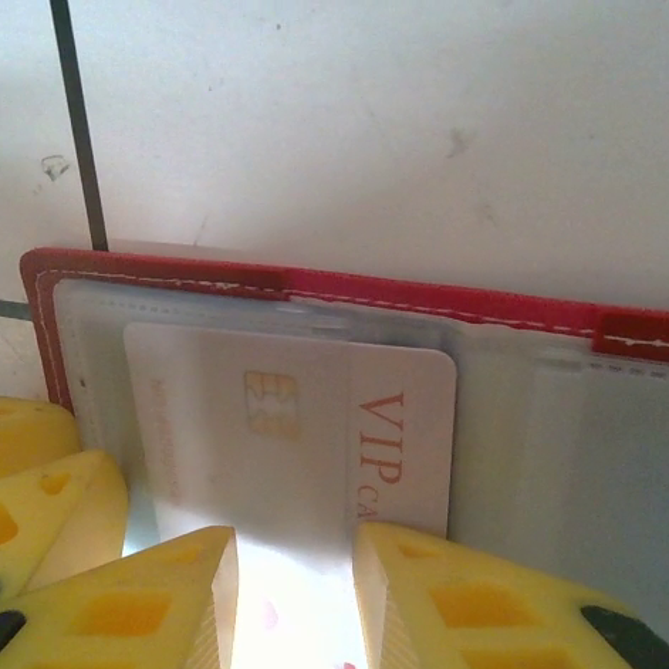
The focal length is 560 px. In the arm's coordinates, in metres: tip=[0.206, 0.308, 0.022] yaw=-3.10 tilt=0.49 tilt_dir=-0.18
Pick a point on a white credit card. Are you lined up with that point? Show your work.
White credit card: pixel (287, 412)
Where the gripper would land: (305, 544)
Gap right in the picture ~ -0.002 m
Gap up in the picture ~ 0.025 m
Picture right, in the arm's axes = (cos(yaw), sin(yaw)) = (cos(-3.10), sin(-3.10)) = (-0.999, -0.042)
Picture up, in the arm's axes = (-sin(yaw), cos(yaw)) = (0.042, -0.999)
Move = gap right * picture right + gap up * picture up = -0.002 * (-0.999, -0.042) + 0.025 * (0.042, -0.999) = (0.003, -0.025) m
New position = tip + move = (0.206, 0.308) + (0.003, -0.025) = (0.209, 0.283) m
Length of the move = sqrt(0.003**2 + (-0.025)**2) = 0.025 m
Lined up (within 0.02 m)? 0.025 >= 0.02, so no
